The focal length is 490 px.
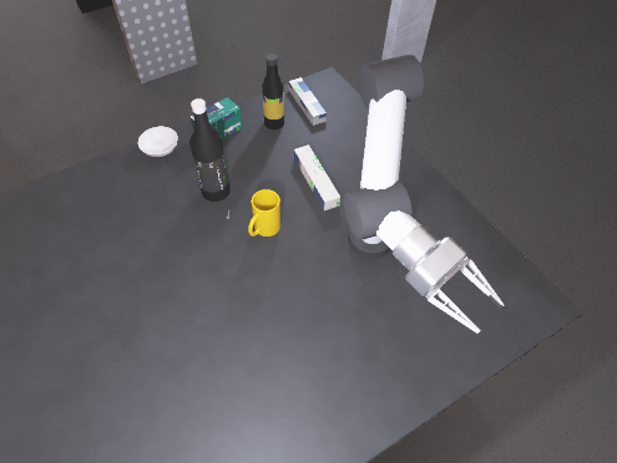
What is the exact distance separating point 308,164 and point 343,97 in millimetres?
338

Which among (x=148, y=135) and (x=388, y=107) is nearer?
(x=388, y=107)

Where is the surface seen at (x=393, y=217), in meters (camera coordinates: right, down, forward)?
(0.137, -0.024, 0.796)

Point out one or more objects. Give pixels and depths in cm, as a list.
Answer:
- bottle (273,95): 131.8 cm
- bowl (157,141): 138.2 cm
- box (307,101): 144.5 cm

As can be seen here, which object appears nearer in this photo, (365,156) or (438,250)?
(438,250)

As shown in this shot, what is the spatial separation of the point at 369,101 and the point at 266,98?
539 millimetres

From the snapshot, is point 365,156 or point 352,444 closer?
point 365,156

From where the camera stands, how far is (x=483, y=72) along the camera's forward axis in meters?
2.547

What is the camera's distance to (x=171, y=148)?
132.5cm

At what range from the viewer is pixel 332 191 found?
4.102 ft

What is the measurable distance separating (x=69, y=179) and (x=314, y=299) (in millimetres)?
749

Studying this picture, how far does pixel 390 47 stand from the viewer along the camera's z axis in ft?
7.851

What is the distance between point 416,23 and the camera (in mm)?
2337

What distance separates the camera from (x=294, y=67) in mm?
2541

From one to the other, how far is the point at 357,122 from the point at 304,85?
204mm

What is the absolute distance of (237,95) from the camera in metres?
2.410

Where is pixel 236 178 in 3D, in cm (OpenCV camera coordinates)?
(-19.7, -14.4, 131.6)

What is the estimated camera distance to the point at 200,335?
106.3 cm
